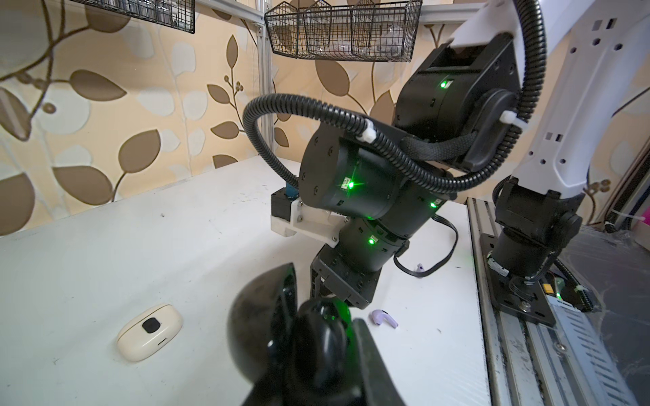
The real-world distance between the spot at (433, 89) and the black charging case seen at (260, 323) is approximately 19 cm.
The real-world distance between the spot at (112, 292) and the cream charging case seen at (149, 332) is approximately 12 cm.
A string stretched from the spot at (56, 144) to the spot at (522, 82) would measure 69 cm.
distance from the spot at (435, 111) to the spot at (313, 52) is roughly 56 cm
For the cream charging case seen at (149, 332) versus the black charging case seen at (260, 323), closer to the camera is the black charging case.
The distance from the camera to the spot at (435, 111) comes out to 17 cm.
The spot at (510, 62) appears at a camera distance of 15 cm.
